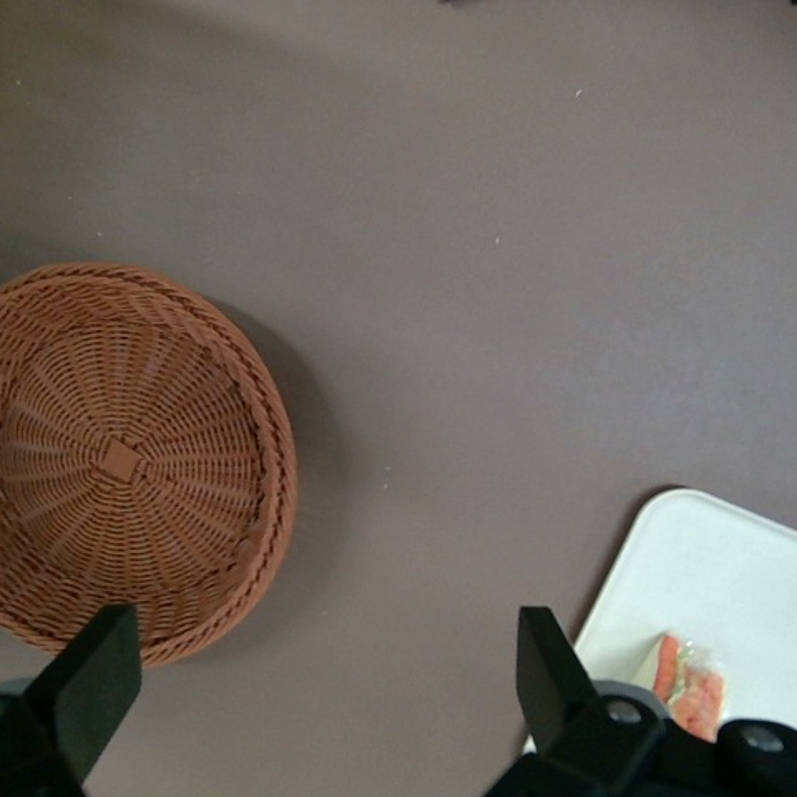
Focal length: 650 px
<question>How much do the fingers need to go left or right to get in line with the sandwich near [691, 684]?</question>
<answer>Something like 22.5cm to the right.</answer>
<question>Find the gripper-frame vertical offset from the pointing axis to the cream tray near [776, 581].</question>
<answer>The gripper's vertical error to the cream tray near [776, 581], expressed in its own frame, is 12.0cm down.</answer>
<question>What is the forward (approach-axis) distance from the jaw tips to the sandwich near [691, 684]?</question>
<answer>Roughly 24.5cm ahead of the tips.</answer>
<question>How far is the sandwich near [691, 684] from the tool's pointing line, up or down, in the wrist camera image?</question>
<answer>It's 18.0cm down.</answer>
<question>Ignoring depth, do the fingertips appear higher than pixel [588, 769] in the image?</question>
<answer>Yes.</answer>
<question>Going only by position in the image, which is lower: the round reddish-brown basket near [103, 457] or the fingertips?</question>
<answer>The fingertips are lower in the image.</answer>
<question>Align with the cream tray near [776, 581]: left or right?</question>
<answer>Right!</answer>
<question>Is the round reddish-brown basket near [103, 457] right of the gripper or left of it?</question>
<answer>Looks like left.</answer>
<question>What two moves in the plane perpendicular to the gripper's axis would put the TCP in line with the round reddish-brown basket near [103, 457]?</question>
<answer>It's 20.0cm to the left and 4.1cm down in the gripper's frame.</answer>
